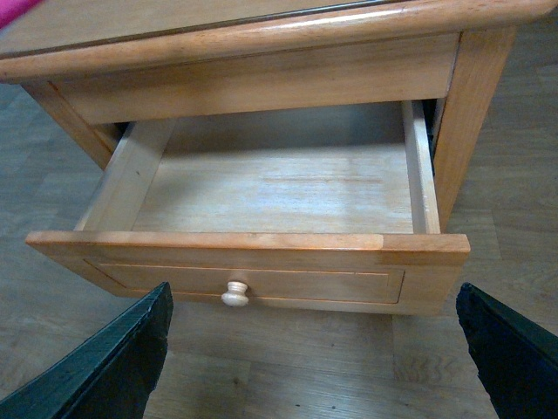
Question: Tell me whether the drawer at (x=261, y=240) is left or right of the end effector.
Answer: Left

Question: how far is the drawer at (x=261, y=240) in front of gripper along the direction its pointing
Answer: 0.138 meters

